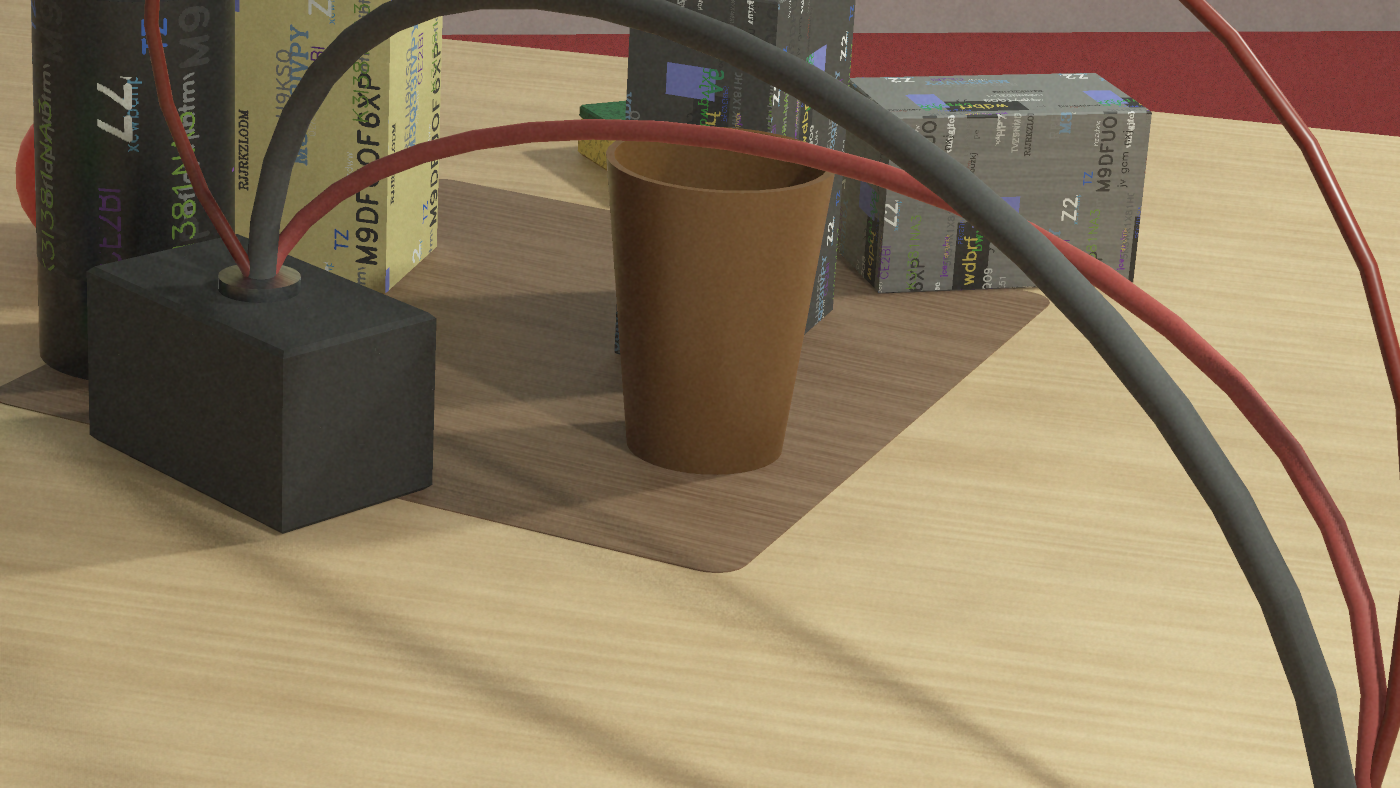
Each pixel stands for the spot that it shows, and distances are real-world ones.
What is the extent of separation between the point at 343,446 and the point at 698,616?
0.143 meters

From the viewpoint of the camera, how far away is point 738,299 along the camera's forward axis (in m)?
1.099

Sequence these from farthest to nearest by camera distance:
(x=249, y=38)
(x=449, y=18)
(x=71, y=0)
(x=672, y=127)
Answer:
(x=449, y=18), (x=249, y=38), (x=71, y=0), (x=672, y=127)

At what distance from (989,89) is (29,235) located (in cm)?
42.5

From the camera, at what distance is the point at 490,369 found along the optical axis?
48.04 inches

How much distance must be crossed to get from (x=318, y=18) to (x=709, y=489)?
286mm

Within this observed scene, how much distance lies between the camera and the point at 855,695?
0.968 metres

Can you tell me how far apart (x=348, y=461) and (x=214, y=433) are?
48mm

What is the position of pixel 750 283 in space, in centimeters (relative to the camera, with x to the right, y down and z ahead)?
(1.8, -3.9, 109.7)

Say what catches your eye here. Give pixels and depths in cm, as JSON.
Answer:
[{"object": "cup", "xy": [711, 298], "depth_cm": 109.8}]

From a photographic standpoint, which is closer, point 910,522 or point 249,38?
point 910,522

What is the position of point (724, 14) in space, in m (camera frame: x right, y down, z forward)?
(0.009, -0.145, 1.180)

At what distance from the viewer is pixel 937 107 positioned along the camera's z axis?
132.2 cm

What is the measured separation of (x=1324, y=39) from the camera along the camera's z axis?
185.20 inches

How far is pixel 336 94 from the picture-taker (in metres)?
1.271

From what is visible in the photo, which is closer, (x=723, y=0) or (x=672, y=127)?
(x=672, y=127)

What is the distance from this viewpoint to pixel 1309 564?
108.4 centimetres

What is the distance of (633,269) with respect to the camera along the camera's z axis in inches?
43.64
